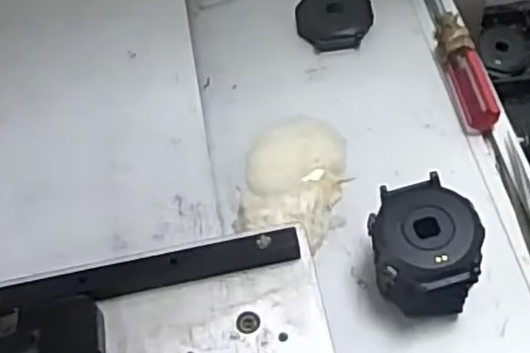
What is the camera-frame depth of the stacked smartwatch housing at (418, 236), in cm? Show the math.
Edge pixels: (431, 172), (431, 317)
Real size across the view ≈ 6.9 cm
Apparent size = 317 − 172 = 145 px
Focal length ≈ 680 px
Distance = focal length × real size ÷ apparent size = 680 × 6.9 ÷ 145 = 32.4 cm
